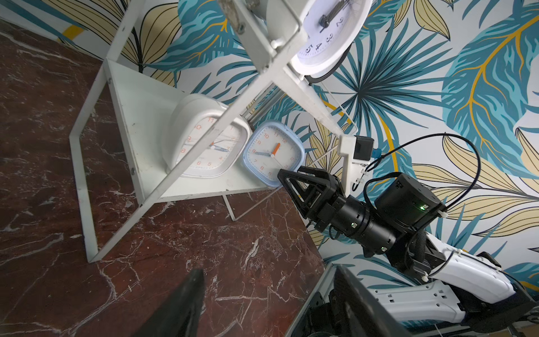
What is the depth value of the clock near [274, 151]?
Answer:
It's 33.2 cm away.
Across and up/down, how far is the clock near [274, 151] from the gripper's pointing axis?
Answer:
Go 0.9 cm right and 3.8 cm down.
